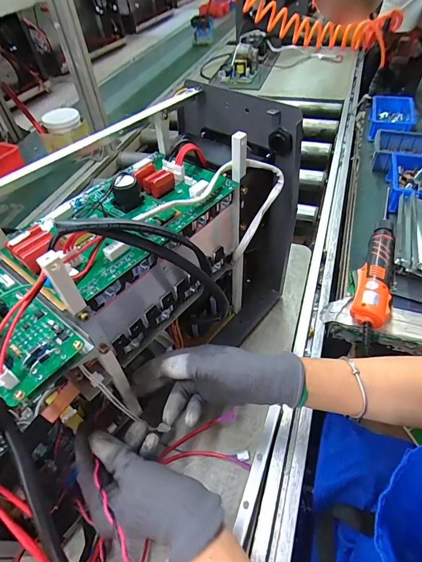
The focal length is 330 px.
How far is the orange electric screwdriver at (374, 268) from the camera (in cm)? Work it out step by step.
Opposite edges: (387, 220), (367, 327)
Physical size parallel to the image plane ≈ 17.5 cm
Size in the image = √((387 − 367)² + (327 − 220)²) = 109 px
Distance = focal length × physical size / size in the image = 330 × 17.5 / 109 = 53.0 cm
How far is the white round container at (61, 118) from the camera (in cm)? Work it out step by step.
Opposite edges: (43, 125), (79, 113)
Physical size parallel to the image plane ≈ 10.5 cm
Size in the image = √((79 − 43)² + (125 − 113)²) = 38 px
Distance = focal length × physical size / size in the image = 330 × 10.5 / 38 = 91.2 cm
